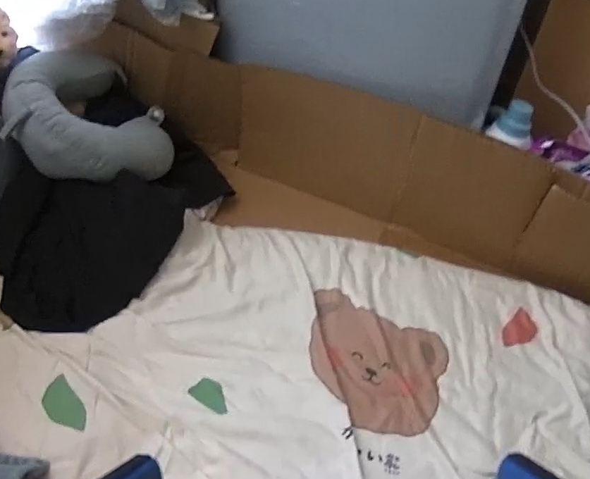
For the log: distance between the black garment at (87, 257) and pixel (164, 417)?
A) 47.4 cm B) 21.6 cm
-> B)
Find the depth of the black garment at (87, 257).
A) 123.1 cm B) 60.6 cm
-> B)
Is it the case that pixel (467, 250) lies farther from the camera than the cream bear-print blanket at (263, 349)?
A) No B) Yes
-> B)
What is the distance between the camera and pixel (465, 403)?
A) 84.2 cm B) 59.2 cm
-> B)
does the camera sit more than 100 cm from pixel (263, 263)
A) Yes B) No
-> B)
